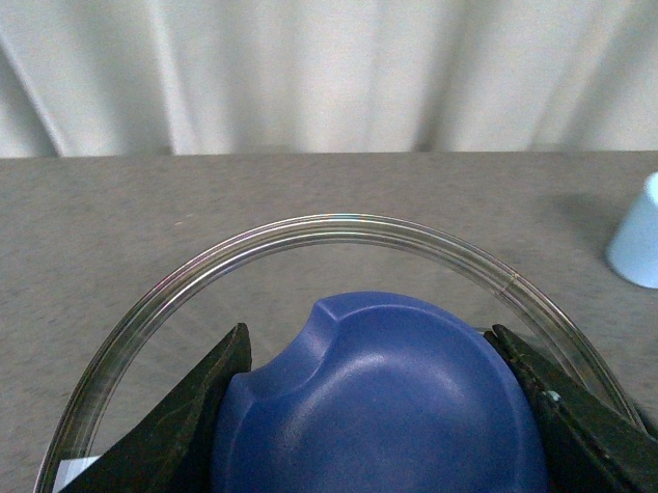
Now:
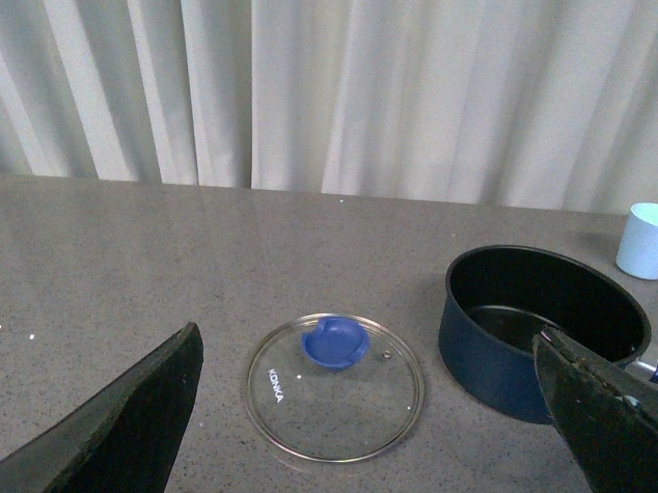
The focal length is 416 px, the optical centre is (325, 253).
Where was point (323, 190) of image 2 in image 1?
[175, 149]
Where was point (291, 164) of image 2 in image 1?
[111, 115]
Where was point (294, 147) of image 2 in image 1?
[107, 88]
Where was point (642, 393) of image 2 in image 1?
on the gripper
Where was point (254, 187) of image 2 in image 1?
[64, 154]
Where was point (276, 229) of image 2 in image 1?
[90, 246]
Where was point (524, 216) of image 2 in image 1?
[478, 170]
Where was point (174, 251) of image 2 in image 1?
out of view
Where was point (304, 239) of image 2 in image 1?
[134, 263]
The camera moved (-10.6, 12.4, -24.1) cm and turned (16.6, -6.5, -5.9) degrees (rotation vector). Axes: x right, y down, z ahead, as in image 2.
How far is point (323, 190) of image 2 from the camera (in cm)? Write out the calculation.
Same point in image 1: (175, 149)
Lens distortion: small
With the camera's turn undone = (175, 149) rotated by (-16.6, 6.5, 5.9) degrees = (235, 261)
Parallax in x = 235 − 323 = -88 px
Pixels from centre = 235 − 325 = -90 px
Depth = (focal length × move right − pixels from centre × move ahead) / parallax = (416 × (-10.6) − (-90) × (-24.1)) / (-88) = (-4409.6 − 2169) / (-88) = -6578.6 / (-88) = 74.8 cm
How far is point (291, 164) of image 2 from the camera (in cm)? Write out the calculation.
Same point in image 1: (111, 115)
Lens distortion: small
With the camera's turn undone = (111, 115) rotated by (-16.6, 6.5, 5.9) degrees = (185, 227)
Parallax in x = 185 − 291 = -106 px
Pixels from centre = 185 − 325 = -140 px
Depth = (focal length × move right − pixels from centre × move ahead) / parallax = (416 × (-10.6) − (-140) × (-24.1)) / (-106) = (-4409.6 − 3374) / (-106) = -7783.6 / (-106) = 73.4 cm
